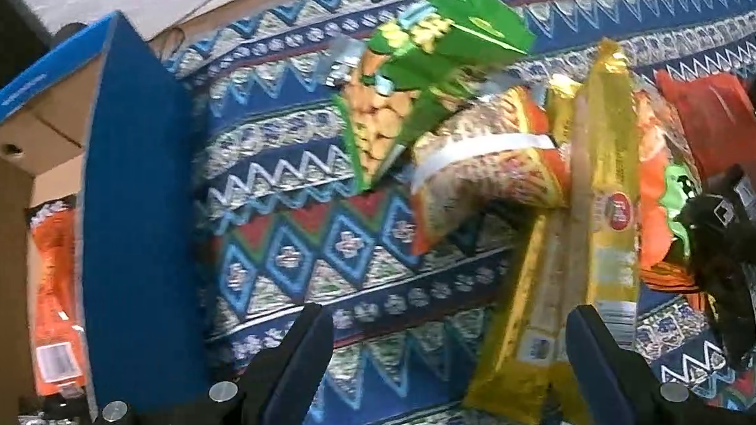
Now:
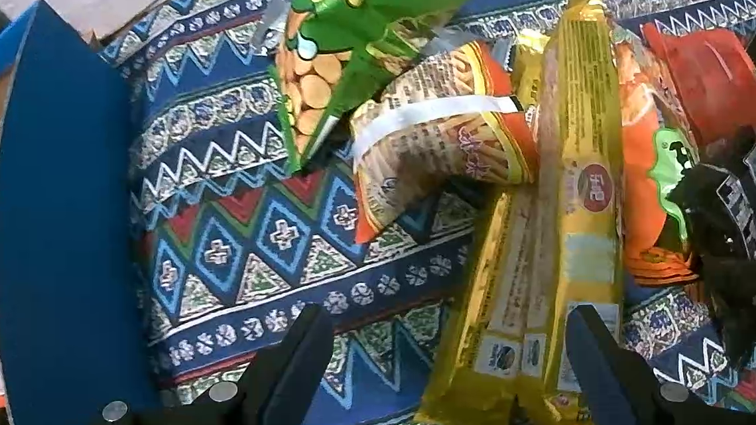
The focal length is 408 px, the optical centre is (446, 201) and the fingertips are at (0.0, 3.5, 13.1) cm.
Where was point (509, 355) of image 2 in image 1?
[546, 346]
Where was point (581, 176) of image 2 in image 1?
[607, 202]
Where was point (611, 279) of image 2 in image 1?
[630, 284]
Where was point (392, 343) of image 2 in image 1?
[443, 340]
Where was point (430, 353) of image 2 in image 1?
[474, 349]
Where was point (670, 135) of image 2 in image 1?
[678, 170]
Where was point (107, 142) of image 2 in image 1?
[172, 151]
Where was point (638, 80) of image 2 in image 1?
[653, 123]
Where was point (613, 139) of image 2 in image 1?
[632, 172]
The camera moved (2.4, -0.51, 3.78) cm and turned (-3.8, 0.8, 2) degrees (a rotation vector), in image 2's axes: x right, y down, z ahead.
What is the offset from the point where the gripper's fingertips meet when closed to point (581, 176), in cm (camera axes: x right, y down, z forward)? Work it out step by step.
In image 1: (607, 202)
Lens distortion: too large to triangulate
Depth: about 15.4 cm
Right of the camera: about 5.3 cm
Down from the camera: about -1.0 cm
From the fingertips = (right, down, depth) - fingertips = (5.3, -1.0, 15.4) - (0.0, 3.5, 13.1) = (5.3, -4.5, 2.3) cm
Between the fingers? no
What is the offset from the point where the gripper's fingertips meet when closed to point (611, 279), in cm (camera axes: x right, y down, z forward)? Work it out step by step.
In image 1: (630, 284)
Lens distortion: noticeable, but triangulation still works here
Corrected for the turn = (630, 284) rotated by (3.8, -0.8, -2) degrees = (624, 250)
Disparity in y = 250 - 279 = -29 px
Pixels from centre = 250 - 201 = 49 px
Depth = (focal length * move down - pixels from centre * move ahead) / disparity = (408 * (-0.51) - 49 * 3.78) / (-29) = (-208.08 - 185.22) / (-29) = -393.3 / (-29) = 13.6 cm
Right of the camera: about 5.9 cm
Down from the camera: about 2.8 cm
From the fingertips = (right, down, depth) - fingertips = (5.9, 2.8, 13.6) - (0.0, 3.5, 13.1) = (5.9, -0.7, 0.5) cm
Between the fingers? no
